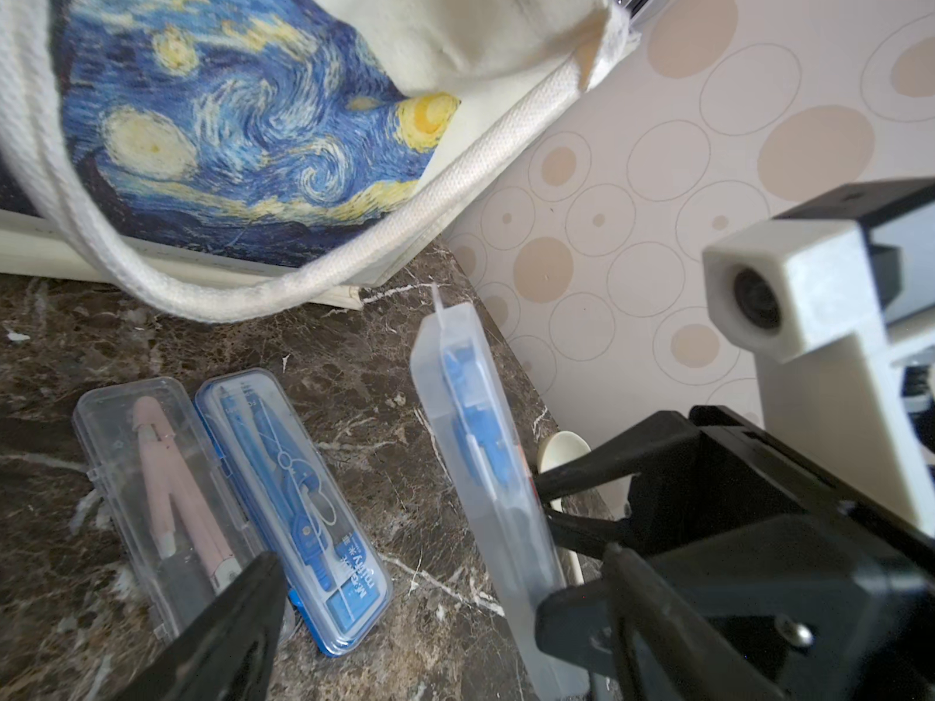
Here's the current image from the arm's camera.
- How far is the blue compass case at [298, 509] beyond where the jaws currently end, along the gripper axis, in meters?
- 0.096 m or so.
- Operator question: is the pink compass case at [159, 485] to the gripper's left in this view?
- Yep
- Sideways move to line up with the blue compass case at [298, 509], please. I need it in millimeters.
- About 80 mm left, I think.
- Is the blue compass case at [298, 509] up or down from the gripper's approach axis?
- It's down.
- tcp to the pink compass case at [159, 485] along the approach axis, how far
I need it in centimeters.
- About 7.5 cm, forward only.
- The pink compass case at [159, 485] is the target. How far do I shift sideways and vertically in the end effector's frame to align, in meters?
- You'd move 0.132 m left and 0.048 m down.
